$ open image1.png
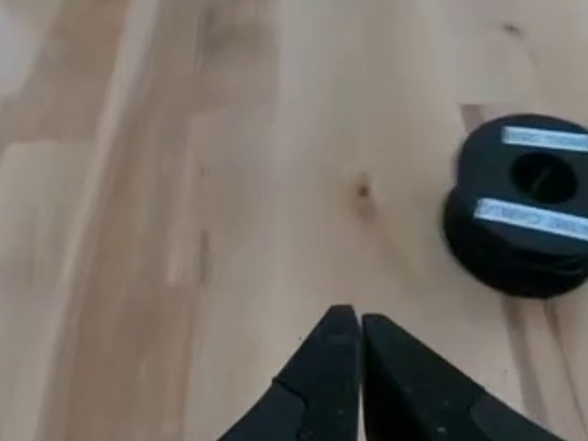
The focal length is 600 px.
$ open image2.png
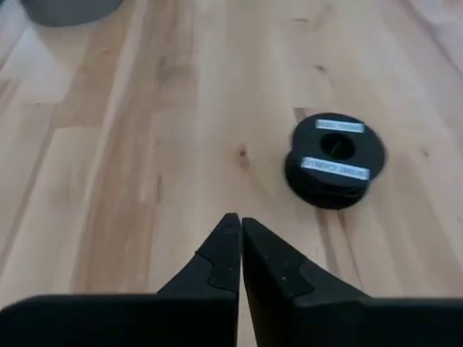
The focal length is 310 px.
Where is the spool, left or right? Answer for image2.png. right
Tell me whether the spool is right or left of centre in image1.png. right
